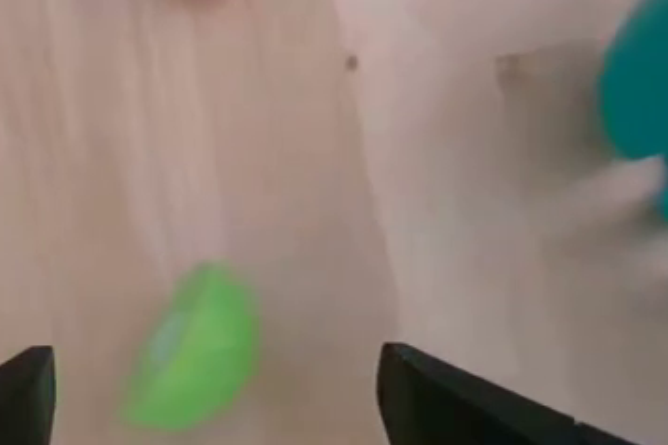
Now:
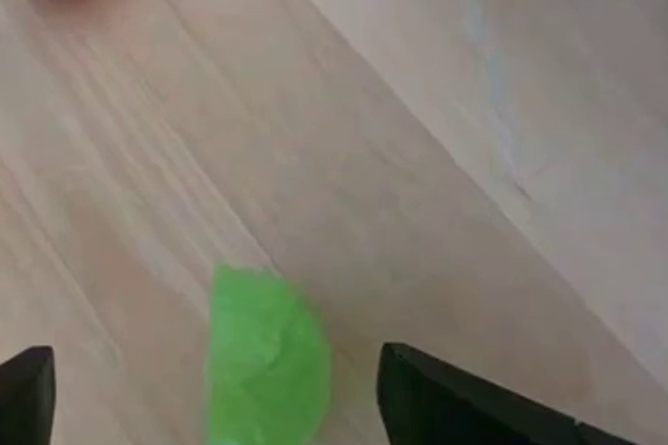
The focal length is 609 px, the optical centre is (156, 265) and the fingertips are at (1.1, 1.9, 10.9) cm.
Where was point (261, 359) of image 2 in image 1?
[220, 344]
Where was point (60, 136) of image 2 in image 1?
[117, 84]
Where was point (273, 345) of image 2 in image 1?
[232, 337]
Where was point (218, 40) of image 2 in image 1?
[277, 85]
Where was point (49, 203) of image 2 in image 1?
[79, 134]
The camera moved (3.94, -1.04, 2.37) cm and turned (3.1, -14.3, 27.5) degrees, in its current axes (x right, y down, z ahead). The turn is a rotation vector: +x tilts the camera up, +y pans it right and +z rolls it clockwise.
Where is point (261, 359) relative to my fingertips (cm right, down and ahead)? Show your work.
In image 1: (220, 344)
Lens distortion: small
Without the rotation = (220, 344) rotated by (-3.1, 14.3, -27.5) degrees = (417, 304)
Parallax in x = 417 - 261 = 156 px
Pixels from centre = 417 - 156 = 261 px
Depth = (focal length · move right - pixels from centre · move ahead) / parallax = (609 · 3.94 - 261 · 2.37) / 156 = (2399.46 - 618.57) / 156 = 1780.89 / 156 = 11.4 cm
Right of the camera = (x - centre x) · depth / focal length = (261 - 156) · 11.4 / 609 = 2.0 cm
Down from the camera = (y - centre y) · depth / focal length = (359 - 265) · 11.4 / 609 = 1.8 cm
From the fingertips = (right, down, depth) - fingertips = (2.0, 1.8, 11.4) - (1.1, 1.9, 10.9) = (0.9, -0.1, 0.5) cm
Would closing now pinch that exact spot? yes
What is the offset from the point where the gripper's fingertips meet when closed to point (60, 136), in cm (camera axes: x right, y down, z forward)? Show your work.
In image 1: (117, 84)
Lens distortion: small
Without the rotation = (117, 84) rotated by (-3.1, 14.3, -27.5) degrees = (193, 121)
Parallax in x = 193 - 60 = 133 px
Pixels from centre = 193 - 156 = 37 px
Depth = (focal length · move right - pixels from centre · move ahead) / parallax = (609 · 3.94 - 37 · 2.37) / 133 = (2399.46 - 87.69) / 133 = 2311.77 / 133 = 17.4 cm
Right of the camera = (x - centre x) · depth / focal length = (60 - 156) · 17.4 / 609 = -2.7 cm
Down from the camera = (y - centre y) · depth / focal length = (136 - 265) · 17.4 / 609 = -3.7 cm
From the fingertips = (right, down, depth) - fingertips = (-2.7, -3.7, 17.4) - (1.1, 1.9, 10.9) = (-3.8, -5.6, 6.5) cm
Would closing now pinch that exact spot? no
